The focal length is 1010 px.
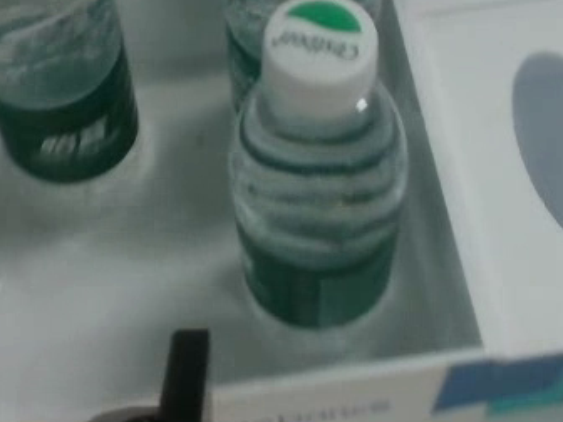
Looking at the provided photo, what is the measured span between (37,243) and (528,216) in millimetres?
219

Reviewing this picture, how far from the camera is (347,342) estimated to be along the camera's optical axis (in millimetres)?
427

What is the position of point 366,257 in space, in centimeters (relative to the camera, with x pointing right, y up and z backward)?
(2.9, -1.6, -35.1)

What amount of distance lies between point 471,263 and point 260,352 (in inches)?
4.37

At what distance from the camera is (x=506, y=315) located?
1.186ft

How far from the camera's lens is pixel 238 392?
349 mm

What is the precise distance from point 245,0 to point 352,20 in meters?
0.10

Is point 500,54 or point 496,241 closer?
point 496,241

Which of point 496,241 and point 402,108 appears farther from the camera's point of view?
point 402,108

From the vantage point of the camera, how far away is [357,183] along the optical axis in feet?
1.05

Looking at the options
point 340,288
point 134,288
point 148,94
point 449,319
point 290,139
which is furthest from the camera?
point 148,94

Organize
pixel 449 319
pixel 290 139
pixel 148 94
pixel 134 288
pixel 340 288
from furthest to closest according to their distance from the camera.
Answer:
pixel 148 94 > pixel 134 288 > pixel 449 319 > pixel 340 288 > pixel 290 139

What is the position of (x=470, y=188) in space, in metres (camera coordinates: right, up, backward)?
(0.071, 0.009, -0.383)

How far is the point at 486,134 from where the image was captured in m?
0.39

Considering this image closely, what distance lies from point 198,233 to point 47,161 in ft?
0.27

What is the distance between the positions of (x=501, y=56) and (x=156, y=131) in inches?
6.65

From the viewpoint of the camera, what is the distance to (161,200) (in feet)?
1.54

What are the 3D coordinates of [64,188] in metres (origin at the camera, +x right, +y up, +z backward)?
(-0.094, 0.010, -0.437)

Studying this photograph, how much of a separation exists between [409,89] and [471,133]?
33mm

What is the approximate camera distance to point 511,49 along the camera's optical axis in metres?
0.41

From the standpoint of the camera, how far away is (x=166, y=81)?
0.50 m

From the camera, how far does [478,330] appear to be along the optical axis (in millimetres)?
358

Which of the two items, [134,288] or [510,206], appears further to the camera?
[134,288]
